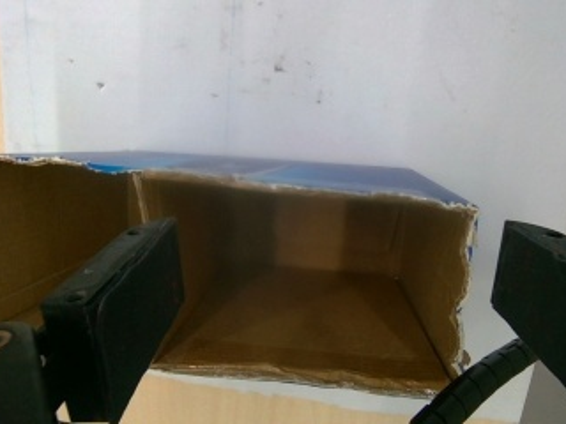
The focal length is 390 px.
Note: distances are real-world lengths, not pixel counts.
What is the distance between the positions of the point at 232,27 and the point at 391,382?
28.3 centimetres

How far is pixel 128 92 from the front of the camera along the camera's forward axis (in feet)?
1.101

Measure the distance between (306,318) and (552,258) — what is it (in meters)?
0.187

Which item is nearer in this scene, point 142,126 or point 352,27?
point 352,27

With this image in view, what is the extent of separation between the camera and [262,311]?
0.843 feet

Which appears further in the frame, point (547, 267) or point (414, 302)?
point (414, 302)

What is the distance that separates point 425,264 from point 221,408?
0.286 m

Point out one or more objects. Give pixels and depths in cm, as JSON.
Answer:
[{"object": "box", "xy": [278, 299], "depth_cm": 27.7}]

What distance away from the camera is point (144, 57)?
1.075 ft

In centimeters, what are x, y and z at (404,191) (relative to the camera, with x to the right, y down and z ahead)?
(5.5, -0.9, 17.0)

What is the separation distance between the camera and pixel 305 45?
30.9 centimetres

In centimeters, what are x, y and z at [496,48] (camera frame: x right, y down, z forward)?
(16.7, -12.8, 29.2)

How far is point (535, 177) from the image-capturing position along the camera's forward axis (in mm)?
306

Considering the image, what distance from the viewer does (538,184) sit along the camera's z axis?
307mm

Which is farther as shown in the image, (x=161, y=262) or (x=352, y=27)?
(x=352, y=27)

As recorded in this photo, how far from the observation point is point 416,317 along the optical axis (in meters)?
0.254

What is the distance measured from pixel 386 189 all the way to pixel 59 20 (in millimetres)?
324

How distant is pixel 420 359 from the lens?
0.206 meters
